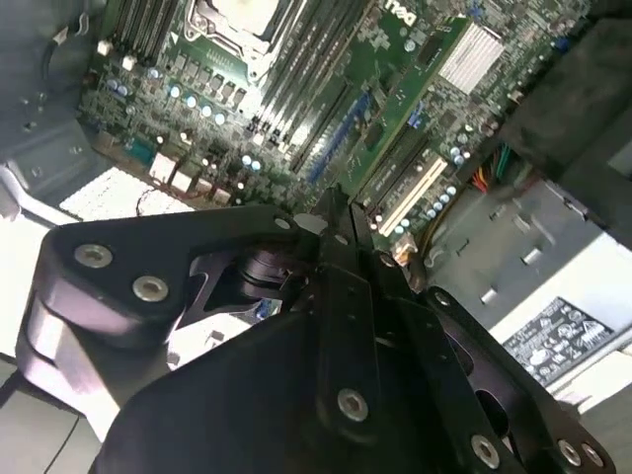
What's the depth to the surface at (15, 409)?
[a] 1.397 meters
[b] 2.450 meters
a

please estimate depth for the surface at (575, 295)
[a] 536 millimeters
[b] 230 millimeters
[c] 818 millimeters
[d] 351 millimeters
b

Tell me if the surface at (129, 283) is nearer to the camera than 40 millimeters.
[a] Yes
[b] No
b

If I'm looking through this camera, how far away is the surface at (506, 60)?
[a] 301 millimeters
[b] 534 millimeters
a

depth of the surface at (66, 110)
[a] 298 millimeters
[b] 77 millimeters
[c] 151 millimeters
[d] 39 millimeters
a

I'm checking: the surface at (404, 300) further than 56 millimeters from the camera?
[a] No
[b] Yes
b

